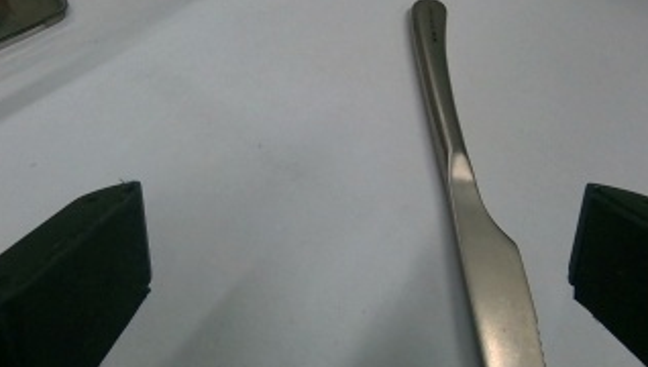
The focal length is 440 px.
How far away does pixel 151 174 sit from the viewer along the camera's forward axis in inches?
5.64

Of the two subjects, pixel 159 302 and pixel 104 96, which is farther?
pixel 104 96

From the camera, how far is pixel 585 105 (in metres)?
0.203

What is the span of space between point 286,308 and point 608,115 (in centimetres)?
17.4

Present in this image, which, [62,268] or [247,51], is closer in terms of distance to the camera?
[62,268]

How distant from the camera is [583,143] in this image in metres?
0.187

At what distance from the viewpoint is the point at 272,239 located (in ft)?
0.449

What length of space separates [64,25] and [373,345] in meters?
0.170

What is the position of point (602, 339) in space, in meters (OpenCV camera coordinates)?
(0.084, 0.047, 0.135)

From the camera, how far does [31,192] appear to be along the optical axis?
13.2cm

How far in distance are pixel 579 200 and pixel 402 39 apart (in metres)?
0.104

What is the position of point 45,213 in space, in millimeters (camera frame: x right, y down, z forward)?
(-82, 9, 129)

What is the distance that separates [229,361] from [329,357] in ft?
0.086

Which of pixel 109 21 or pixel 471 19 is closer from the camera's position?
pixel 109 21

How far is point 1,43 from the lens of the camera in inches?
6.38

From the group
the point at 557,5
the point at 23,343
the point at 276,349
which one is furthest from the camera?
the point at 557,5

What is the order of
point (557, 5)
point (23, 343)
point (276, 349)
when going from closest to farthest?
point (23, 343) < point (276, 349) < point (557, 5)

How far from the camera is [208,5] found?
200 mm

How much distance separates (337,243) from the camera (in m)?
0.140

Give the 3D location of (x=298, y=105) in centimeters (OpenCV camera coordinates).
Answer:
(-1.0, -3.1, 17.2)

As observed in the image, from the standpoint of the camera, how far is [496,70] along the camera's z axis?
8.17 inches

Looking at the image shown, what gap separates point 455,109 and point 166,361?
0.140 m

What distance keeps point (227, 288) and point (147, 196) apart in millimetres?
40
